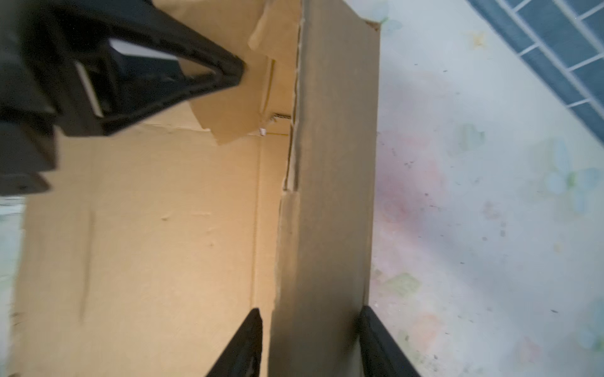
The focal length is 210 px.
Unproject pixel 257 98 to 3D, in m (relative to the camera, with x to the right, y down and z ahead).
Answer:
(-0.039, -0.073, 0.168)

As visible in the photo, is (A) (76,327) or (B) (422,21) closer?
(A) (76,327)

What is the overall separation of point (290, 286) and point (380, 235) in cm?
22.4

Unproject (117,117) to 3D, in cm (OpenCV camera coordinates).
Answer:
(-9.1, -3.6, 10.2)

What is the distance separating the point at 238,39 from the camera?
11.0 centimetres

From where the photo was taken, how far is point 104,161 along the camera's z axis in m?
0.21

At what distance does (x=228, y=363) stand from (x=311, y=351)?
0.03 meters

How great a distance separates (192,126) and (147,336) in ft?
0.68

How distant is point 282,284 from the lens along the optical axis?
72 millimetres

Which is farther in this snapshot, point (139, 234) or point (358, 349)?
point (139, 234)

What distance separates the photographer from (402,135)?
28.5 centimetres

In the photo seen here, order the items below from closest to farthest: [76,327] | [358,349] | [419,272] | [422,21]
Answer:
[358,349], [76,327], [419,272], [422,21]

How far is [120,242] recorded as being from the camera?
214 mm

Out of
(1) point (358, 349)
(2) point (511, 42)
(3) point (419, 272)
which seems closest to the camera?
(1) point (358, 349)

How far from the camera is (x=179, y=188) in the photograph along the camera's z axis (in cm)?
22.6

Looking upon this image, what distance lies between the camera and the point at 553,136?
336mm

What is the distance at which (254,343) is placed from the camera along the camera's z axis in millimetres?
80

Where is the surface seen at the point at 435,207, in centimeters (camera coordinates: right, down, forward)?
(17.5, 1.2, 28.9)

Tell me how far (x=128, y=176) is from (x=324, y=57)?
0.24m

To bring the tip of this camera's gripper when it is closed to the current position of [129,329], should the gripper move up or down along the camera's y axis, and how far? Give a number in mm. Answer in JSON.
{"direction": "down", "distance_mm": 72}

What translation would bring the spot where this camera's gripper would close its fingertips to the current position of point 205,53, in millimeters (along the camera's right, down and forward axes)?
(-49, -116, 10)

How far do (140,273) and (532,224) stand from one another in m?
0.52

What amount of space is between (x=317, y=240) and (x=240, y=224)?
174mm

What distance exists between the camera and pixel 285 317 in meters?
0.07

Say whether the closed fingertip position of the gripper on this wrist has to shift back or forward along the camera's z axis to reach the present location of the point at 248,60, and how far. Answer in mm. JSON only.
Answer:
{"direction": "forward", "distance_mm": 31}

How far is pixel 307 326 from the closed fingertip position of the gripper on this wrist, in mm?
22

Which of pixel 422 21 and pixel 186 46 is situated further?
pixel 422 21
